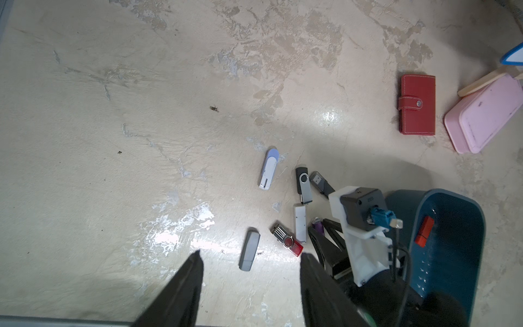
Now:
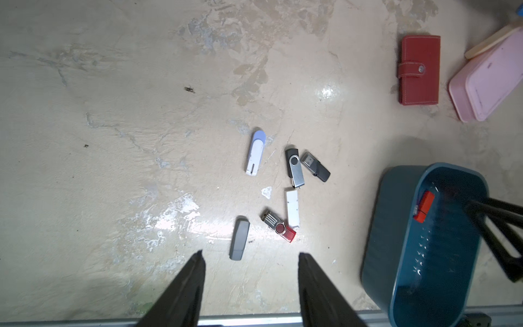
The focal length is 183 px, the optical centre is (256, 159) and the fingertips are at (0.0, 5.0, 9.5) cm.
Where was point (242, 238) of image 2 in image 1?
[252, 249]
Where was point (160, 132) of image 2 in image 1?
[185, 145]
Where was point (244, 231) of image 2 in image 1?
[254, 242]
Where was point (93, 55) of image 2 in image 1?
[135, 74]
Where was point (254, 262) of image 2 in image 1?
[262, 274]
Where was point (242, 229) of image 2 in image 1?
[253, 240]
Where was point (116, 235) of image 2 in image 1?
[137, 238]
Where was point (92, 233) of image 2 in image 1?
[115, 233]
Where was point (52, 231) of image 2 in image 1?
[79, 229]
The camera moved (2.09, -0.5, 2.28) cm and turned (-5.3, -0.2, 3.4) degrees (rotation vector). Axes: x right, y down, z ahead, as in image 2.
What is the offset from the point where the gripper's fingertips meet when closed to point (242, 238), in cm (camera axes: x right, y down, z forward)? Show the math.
In image 1: (252, 249)
Lens distortion: small
Without the rotation = (252, 249) rotated by (5.3, 0.2, -3.4) degrees = (257, 229)
Disparity in x = 257 - 242 = 15 px
Pixels from centre = 257 - 256 = 1 px
Depth = (focal length * move right - pixels from centre * move ahead) / disparity = (183 * 2.09 - 1 * 2.28) / 15 = (382.47 - 2.28) / 15 = 380.19 / 15 = 25.3 cm
Right of the camera ≈ -2.0 cm
Down from the camera ≈ 10.2 cm
From the fingertips = (right, down, depth) - fingertips = (-2.0, 10.2, 25.3) - (0.0, 5.0, 9.5) = (-2.0, 5.2, 15.8) cm
Between the fingers? no
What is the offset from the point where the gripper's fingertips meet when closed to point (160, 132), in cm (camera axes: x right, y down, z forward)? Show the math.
In image 1: (185, 145)
Lens distortion: small
Without the rotation = (185, 145) rotated by (5.3, 0.2, -3.4) degrees = (184, 132)
Disparity in x = 184 - 160 = 24 px
Pixels from centre = 184 - 256 = -72 px
Depth = (focal length * move right - pixels from centre * move ahead) / disparity = (183 * 2.09 - (-72) * 2.28) / 24 = (382.47 - (-164.16)) / 24 = 546.63 / 24 = 22.8 cm
Right of the camera ≈ -12.0 cm
Down from the camera ≈ -3.1 cm
From the fingertips = (right, down, depth) - fingertips = (-12.0, -3.1, 22.8) - (0.0, 5.0, 9.5) = (-12.0, -8.1, 13.3) cm
Between the fingers? no
